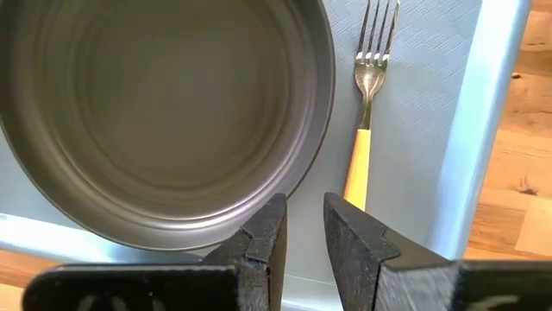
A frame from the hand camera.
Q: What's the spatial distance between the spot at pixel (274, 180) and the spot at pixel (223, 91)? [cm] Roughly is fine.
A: 8 cm
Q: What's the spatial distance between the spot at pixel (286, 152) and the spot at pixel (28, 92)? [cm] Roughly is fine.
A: 21 cm
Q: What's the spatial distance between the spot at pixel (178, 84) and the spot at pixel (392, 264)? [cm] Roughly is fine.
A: 22 cm
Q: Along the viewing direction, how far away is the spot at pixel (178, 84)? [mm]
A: 226 mm
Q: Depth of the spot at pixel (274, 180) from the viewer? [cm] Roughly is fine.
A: 21 cm
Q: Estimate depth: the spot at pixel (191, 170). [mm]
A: 232 mm
